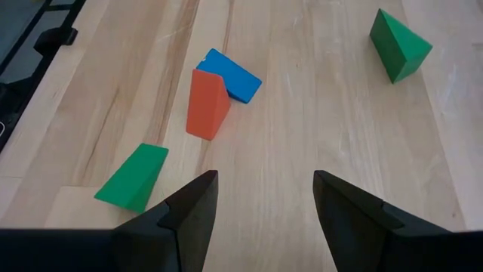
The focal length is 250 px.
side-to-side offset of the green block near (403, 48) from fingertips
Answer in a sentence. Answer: The TCP must translate sideways to align with the green block near (403, 48), by 12cm to the right.
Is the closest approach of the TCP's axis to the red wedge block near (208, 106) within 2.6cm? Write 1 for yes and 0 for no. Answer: 0
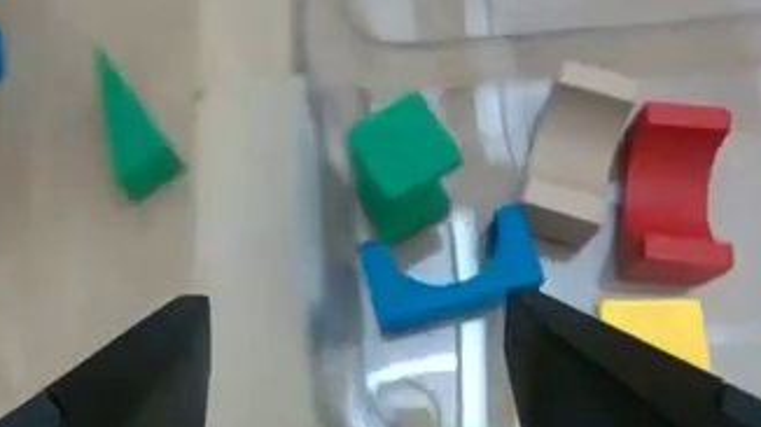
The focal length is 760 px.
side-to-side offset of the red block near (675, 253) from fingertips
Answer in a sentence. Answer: The TCP must translate sideways to align with the red block near (675, 253), by 12cm to the right.
